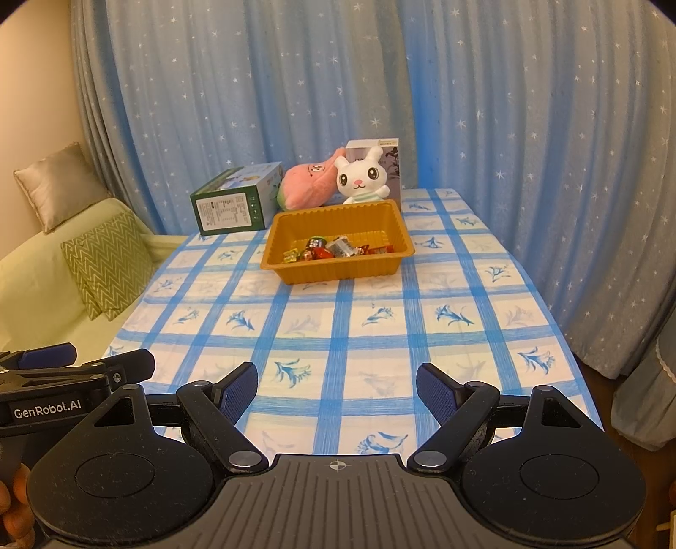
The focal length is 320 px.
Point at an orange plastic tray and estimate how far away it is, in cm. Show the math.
Pixel: (338, 270)
Edge pixels: (264, 249), (408, 233)
Size in pixels = sqrt((408 - 264)^2 + (249 - 233)^2) = 145 px
Real size: about 27.4 cm
Distance from the camera = focal length * real size / size in pixels = 320 * 27.4 / 145 = 60.5 cm
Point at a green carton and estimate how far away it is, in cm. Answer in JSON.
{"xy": [234, 199], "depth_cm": 76.8}
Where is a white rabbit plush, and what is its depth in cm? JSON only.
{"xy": [361, 178], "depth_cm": 70.4}
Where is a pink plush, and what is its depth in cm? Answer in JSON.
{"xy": [306, 186], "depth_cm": 79.7}
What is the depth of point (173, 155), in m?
1.205
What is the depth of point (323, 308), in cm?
53.5
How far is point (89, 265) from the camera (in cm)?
103.9
